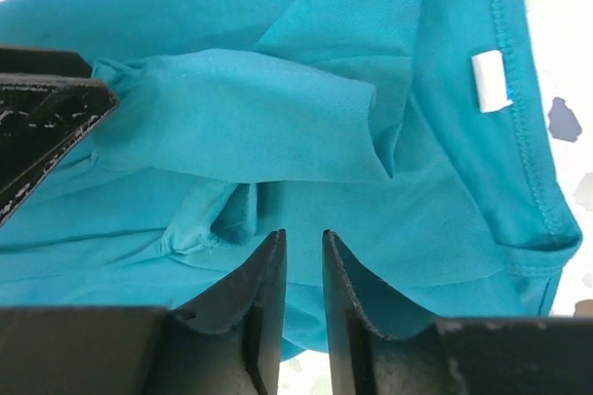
Taking x to grow rightward, would the offset dx = x_object - x_centre for the small white tag at pixel column 488, row 64 be positive or negative?
Positive.
If each half of the frame held a separate inventory, which half's inventory, right or left, would be missing the small white tag at pixel column 488, row 64?
Left.
